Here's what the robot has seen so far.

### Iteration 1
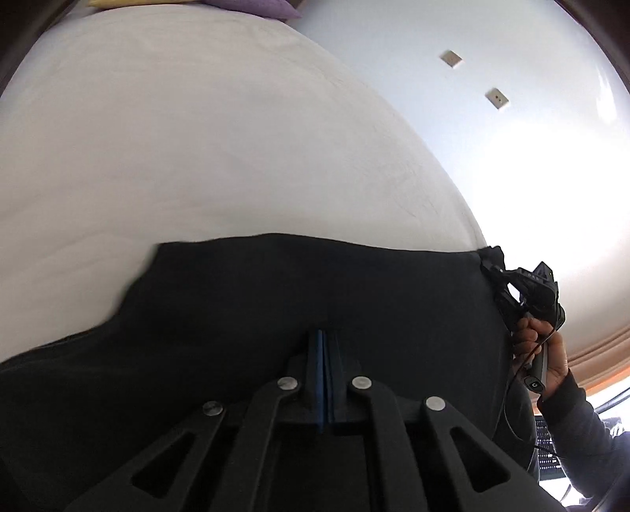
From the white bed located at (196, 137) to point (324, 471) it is 219 millimeters.
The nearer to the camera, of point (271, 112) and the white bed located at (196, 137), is the white bed located at (196, 137).
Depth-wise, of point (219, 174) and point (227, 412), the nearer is point (227, 412).

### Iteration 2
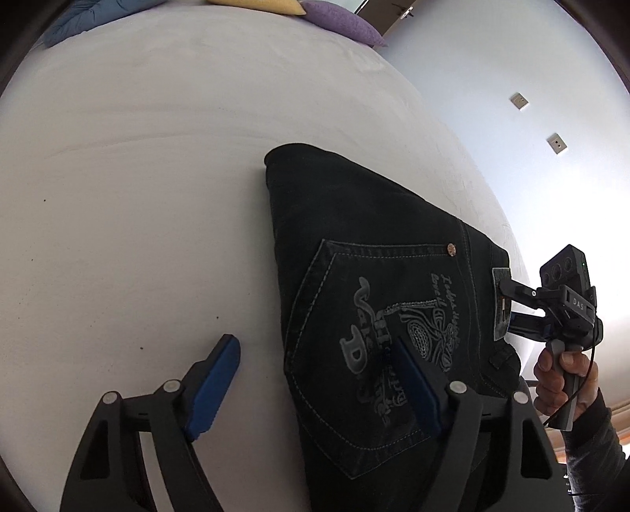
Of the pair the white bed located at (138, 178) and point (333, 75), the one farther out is point (333, 75).
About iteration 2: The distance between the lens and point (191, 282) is 115 millimeters.
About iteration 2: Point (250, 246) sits 140 millimeters from the camera.
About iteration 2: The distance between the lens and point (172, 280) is 111 millimeters.
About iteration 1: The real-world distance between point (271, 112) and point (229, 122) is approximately 57 millimeters.
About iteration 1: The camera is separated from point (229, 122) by 166 millimeters.
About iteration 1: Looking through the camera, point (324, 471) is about 80 millimeters away.
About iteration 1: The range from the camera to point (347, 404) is 66 millimeters.
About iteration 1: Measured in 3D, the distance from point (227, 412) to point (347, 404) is 38 millimeters.
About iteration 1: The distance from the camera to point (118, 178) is 101 millimeters.
